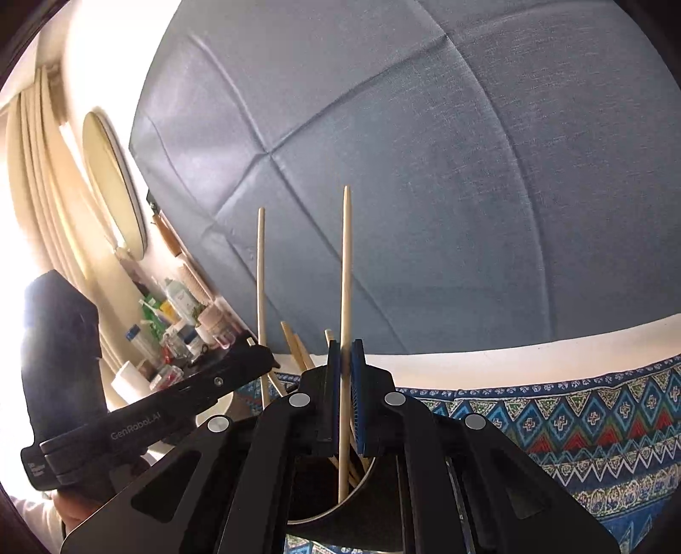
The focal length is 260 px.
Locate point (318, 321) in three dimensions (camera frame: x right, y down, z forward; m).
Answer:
(-0.033, 0.059, 0.402)

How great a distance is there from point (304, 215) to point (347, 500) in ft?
0.842

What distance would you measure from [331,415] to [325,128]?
0.214 meters

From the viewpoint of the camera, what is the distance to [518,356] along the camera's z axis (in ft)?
0.784

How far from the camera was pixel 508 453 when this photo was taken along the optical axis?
49 millimetres

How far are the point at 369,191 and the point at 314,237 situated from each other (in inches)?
3.60

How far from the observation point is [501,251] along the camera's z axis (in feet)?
0.626

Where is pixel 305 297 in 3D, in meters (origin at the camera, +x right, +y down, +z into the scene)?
(-0.049, 0.020, 0.376)

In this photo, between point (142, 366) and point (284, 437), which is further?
point (142, 366)

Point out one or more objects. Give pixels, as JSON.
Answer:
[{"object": "tan chopstick", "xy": [345, 264]}]

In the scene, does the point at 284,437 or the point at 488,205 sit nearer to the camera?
the point at 284,437

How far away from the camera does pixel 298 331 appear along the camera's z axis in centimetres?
45.7

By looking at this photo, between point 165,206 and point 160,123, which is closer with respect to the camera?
point 160,123

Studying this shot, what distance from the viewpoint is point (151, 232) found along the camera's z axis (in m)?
0.564

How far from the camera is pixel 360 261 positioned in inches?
10.97

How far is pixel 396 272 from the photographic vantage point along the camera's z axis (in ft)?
0.872

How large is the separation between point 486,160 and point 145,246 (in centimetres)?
86.6

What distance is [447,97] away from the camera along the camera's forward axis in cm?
13.8
